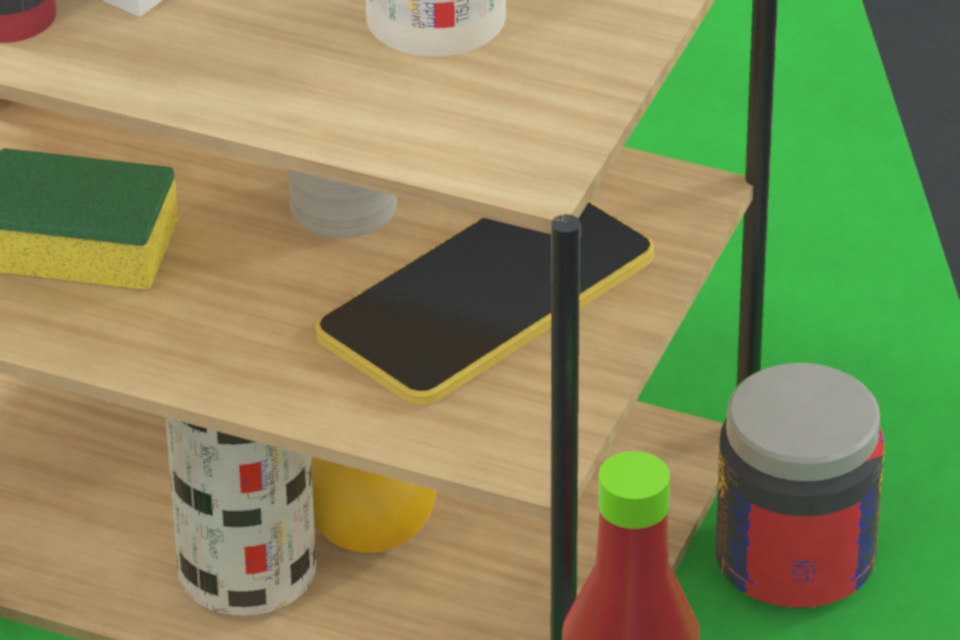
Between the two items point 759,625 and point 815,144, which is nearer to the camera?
point 759,625

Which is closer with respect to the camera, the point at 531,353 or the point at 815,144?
the point at 531,353

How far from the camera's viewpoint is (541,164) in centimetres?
169.5

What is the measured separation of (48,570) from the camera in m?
1.979

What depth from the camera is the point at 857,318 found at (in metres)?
2.134

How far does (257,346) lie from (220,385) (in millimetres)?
32

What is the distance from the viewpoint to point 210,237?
191.9 cm

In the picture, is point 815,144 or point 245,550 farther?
point 815,144

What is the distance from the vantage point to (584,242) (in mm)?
1900

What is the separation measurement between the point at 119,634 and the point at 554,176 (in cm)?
39.1

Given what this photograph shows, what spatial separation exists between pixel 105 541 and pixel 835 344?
406 mm

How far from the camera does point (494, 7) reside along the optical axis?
1755 mm

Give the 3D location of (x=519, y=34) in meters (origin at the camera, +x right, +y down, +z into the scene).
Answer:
(0.017, -0.126, 1.767)

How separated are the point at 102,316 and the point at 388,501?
176mm

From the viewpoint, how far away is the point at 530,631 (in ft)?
6.372

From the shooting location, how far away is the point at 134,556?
1986 millimetres

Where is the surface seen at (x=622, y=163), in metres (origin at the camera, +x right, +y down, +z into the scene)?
(0.070, -0.077, 1.961)
